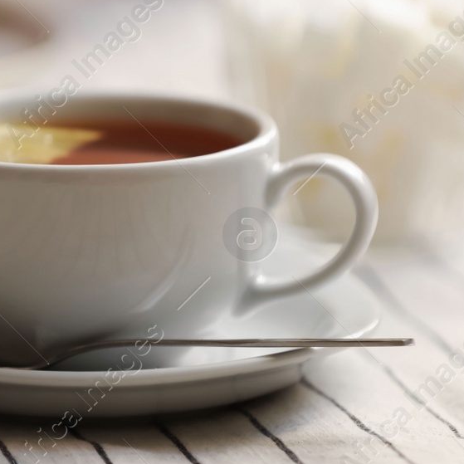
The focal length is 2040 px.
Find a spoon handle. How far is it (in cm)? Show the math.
Location: (250, 343)
Edge pixels: (58, 358), (412, 340)
Size in the image = sqrt((412 - 58)^2 + (358 - 340)^2) = 354 px
Real size ≈ 8.4 cm
Depth = focal length * real size / size in the image = 2040 * 8.4 / 354 = 48.4 cm
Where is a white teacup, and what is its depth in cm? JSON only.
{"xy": [102, 227], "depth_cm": 48.4}
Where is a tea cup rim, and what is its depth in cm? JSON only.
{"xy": [18, 95], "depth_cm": 54.8}
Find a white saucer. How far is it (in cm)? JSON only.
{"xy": [81, 389], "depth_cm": 47.5}
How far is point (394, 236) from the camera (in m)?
0.612
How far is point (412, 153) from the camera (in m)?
0.609
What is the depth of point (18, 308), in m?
0.492
